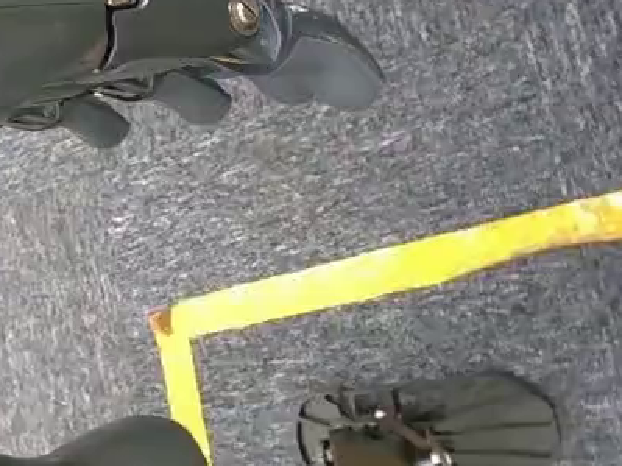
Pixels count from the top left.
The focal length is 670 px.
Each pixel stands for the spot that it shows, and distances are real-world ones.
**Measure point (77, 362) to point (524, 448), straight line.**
45.9 centimetres.

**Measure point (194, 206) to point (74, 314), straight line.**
19.2 centimetres.

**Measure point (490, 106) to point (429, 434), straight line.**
28.0 centimetres.

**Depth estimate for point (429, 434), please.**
57.4 centimetres.

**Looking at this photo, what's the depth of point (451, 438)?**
57.2 centimetres.

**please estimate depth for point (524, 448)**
55.7 centimetres.

